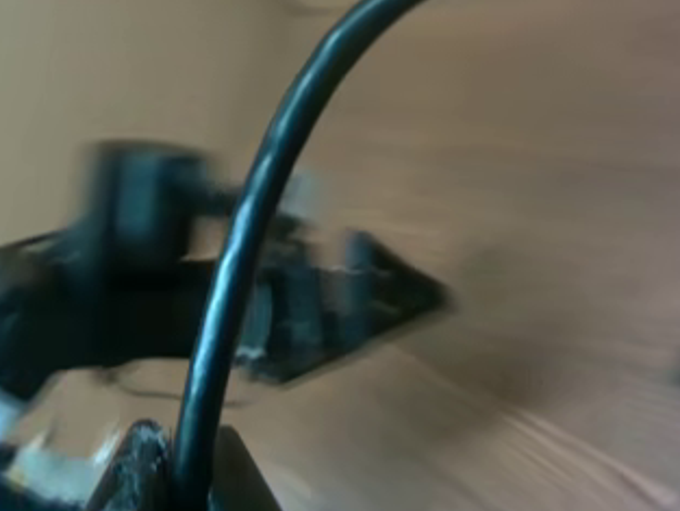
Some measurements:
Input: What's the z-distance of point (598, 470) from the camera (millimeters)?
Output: roughly 531 millimeters
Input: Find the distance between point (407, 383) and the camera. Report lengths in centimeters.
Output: roughly 67.4 centimeters
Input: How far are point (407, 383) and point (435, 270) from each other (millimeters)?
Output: roughly 108 millimeters
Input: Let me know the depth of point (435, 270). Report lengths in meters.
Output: roughly 0.696 meters
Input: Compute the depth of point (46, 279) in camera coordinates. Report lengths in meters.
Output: roughly 0.344 meters
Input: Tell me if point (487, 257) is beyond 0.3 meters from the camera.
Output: yes
